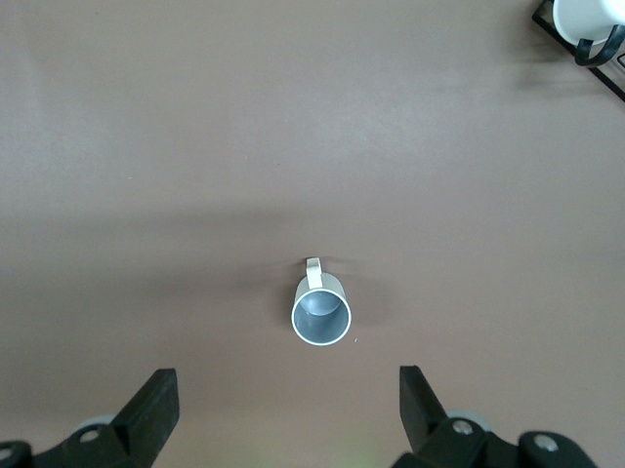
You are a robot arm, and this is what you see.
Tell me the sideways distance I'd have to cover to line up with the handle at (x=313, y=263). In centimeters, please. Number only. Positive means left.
-1.4
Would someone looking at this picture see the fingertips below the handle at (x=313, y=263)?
yes
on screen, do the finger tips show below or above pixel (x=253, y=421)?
above
